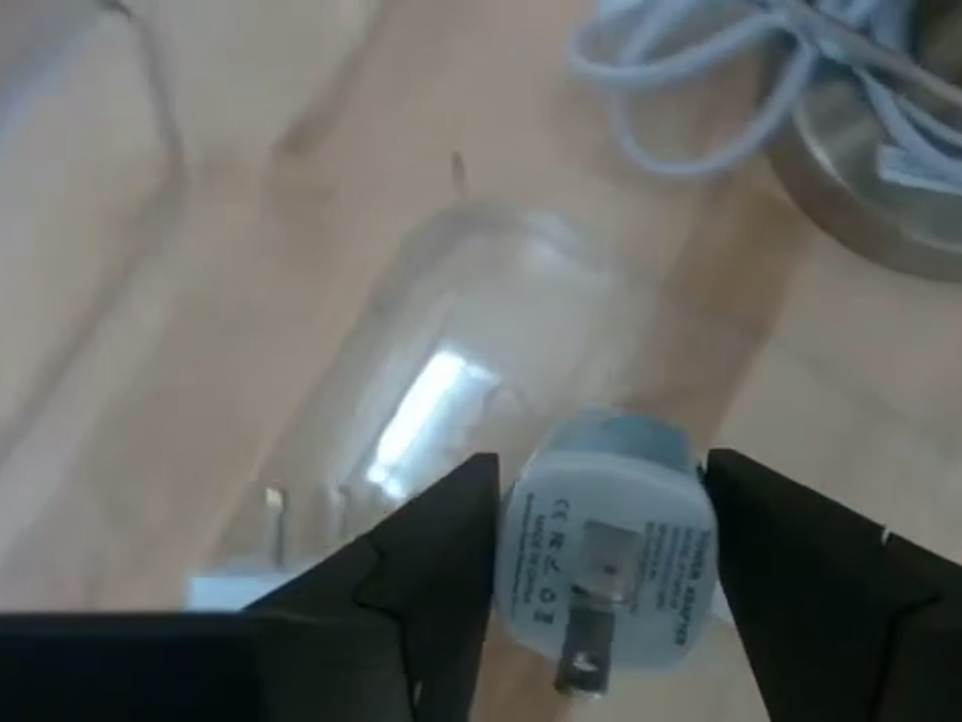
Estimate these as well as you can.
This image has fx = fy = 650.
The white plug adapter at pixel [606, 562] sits 1.0 in from the gripper's fingertips.
